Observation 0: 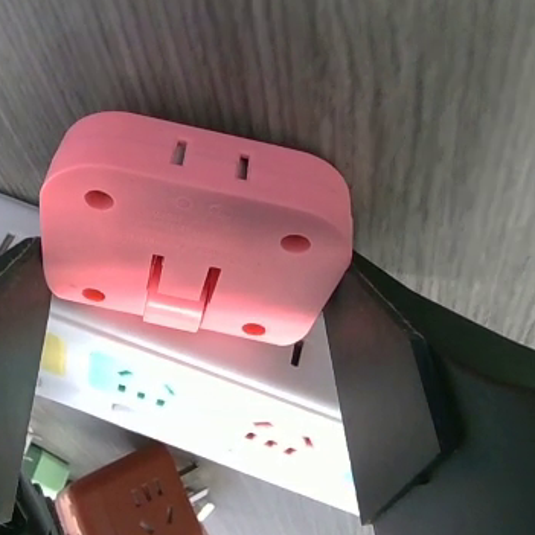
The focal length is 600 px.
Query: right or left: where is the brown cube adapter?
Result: Left
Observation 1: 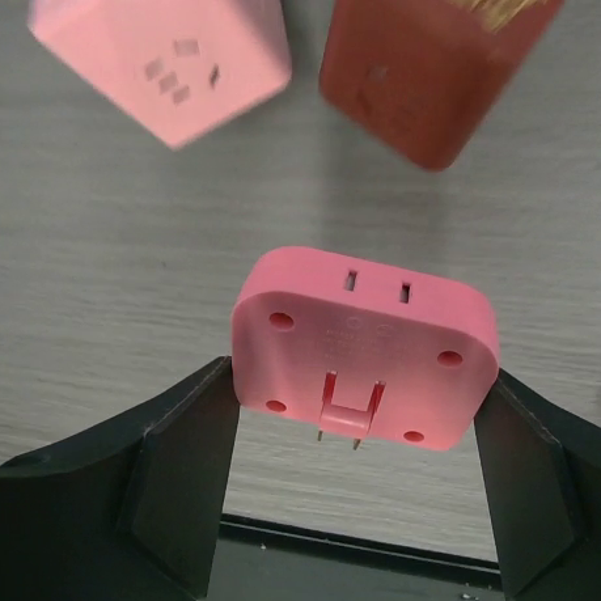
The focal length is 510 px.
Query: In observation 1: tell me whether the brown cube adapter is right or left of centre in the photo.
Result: Right
